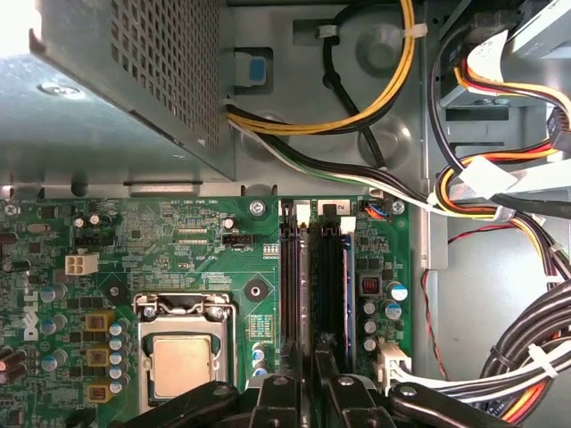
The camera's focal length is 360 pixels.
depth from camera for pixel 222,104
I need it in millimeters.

Somewhere near 162 mm.

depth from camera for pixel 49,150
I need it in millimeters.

Somewhere near 108 mm.

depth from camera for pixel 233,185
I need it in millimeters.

Somewhere near 193 mm.

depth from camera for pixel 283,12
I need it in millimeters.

Somewhere near 195 mm.

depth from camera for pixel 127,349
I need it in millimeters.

Somewhere near 182 mm.

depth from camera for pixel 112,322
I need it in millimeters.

Somewhere near 182 mm.

